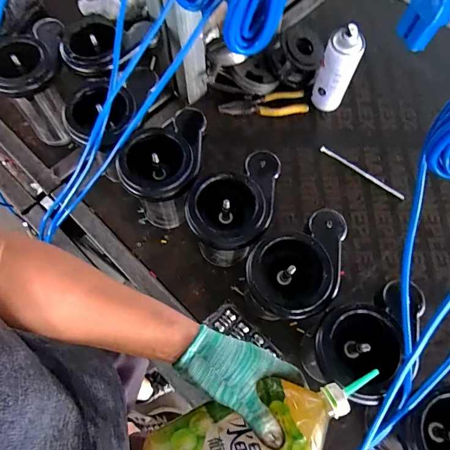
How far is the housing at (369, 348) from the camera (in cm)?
46.4
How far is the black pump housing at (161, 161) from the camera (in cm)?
62.5
